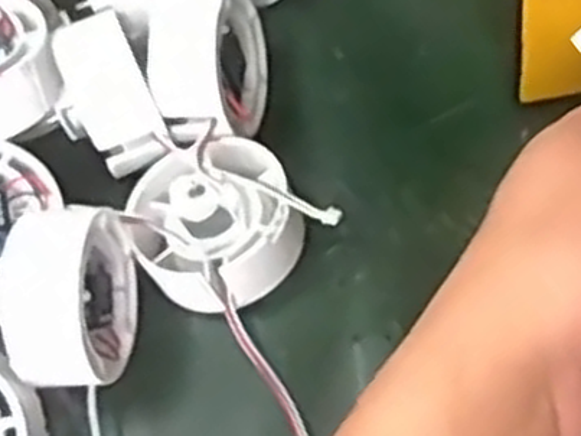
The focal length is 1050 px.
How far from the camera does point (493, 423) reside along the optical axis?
0.25 metres

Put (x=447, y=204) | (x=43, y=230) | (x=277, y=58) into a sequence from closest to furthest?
(x=43, y=230), (x=447, y=204), (x=277, y=58)

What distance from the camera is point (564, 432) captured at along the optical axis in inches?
10.56

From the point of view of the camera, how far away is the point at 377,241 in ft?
1.15

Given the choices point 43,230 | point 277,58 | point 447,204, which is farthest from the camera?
point 277,58

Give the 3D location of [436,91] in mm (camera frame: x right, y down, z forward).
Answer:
(53, -46, 383)

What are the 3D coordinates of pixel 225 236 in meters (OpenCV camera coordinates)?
(-0.021, 0.006, 0.348)

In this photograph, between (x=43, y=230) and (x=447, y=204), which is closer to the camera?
(x=43, y=230)

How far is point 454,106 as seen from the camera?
378mm

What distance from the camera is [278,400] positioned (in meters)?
0.33

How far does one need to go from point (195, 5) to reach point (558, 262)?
18.0 centimetres

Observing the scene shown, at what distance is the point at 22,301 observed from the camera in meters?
0.32

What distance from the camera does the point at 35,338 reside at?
32.0cm

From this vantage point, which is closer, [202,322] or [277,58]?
[202,322]

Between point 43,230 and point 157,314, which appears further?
point 157,314

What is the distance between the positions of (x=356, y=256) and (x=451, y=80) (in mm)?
82

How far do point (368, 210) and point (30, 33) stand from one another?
12.6 cm

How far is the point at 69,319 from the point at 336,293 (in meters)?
0.08

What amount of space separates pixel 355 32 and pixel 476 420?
20.2 cm

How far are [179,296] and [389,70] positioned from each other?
11.6cm

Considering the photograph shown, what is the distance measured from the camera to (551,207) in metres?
0.26

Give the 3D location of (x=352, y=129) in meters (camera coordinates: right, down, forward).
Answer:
(0.022, -0.032, 0.378)

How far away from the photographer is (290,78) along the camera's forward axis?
0.40 meters
